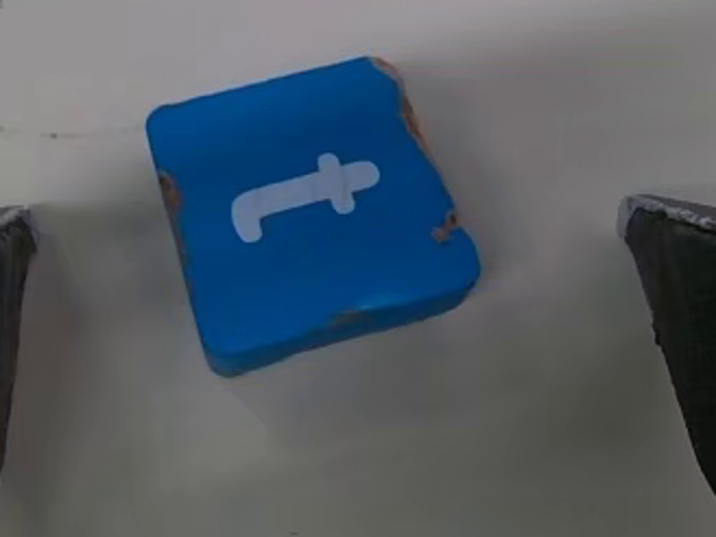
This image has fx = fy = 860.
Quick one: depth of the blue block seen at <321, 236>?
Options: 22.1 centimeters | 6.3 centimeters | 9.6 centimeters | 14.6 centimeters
9.6 centimeters
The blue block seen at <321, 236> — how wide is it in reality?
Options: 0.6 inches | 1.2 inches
1.2 inches
